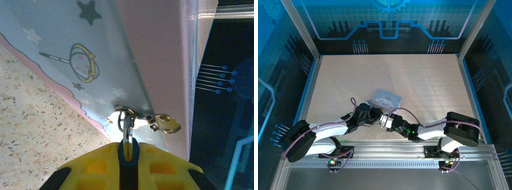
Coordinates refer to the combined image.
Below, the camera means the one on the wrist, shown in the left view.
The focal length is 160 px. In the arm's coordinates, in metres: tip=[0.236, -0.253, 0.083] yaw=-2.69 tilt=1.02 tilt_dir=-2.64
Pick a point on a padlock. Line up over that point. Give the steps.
Padlock: at (127, 121)
Going straight down, the gripper lands at: (55, 116)
Error right in the picture ≈ 0.004 m
Error up in the picture ≈ 0.019 m, after correcting for the viewing angle (in raw pixels, the point is below the landing spot)
Picture right, in the arm's axes = (cos(yaw), sin(yaw)) = (cos(-2.69), sin(-2.69)) = (-0.900, -0.436)
Picture up, in the arm's axes = (-sin(yaw), cos(yaw)) = (0.436, -0.900)
Move = error right · picture right + error up · picture up = 0.004 · (-0.900, -0.436) + 0.019 · (0.436, -0.900) = (0.005, -0.019) m
Target = tip + move = (0.236, -0.253) + (0.005, -0.019) = (0.241, -0.272) m
Length of the move = √(0.005² + (-0.019)²) = 0.01965 m
Lined up before the move (within 0.02 m)? 0.01965 < 0.02, so yes
